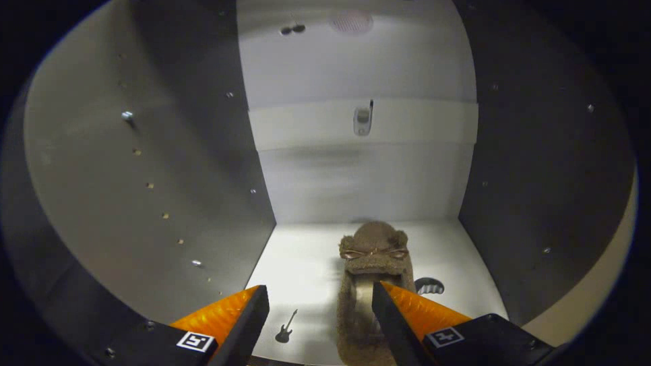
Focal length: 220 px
Prompt: The back wall located at x=355, y=174 is how far from the camera?
Response: 33.7 cm

Prompt: Along the viewing direction, how far away is point x=430, y=119?
Response: 28.4 cm

Prompt: Depth to the shoe cabinet located at x=315, y=269, please.
Response: 28.2 cm

Prompt: I need to know if the little fitting located at x=363, y=120 is closer than 10 cm to the camera.
Response: no

Prompt: closest to cam between point x=490, y=122 and point x=395, y=321?
Response: point x=395, y=321

Prompt: Not the pixel distance, the real one: how far is the back wall located at x=355, y=174 from the shoe cabinet located at x=315, y=269?
Response: 17.1 cm

Prompt: Work out how far the little fitting located at x=363, y=120 is from point x=395, y=321.
Response: 27.8 cm

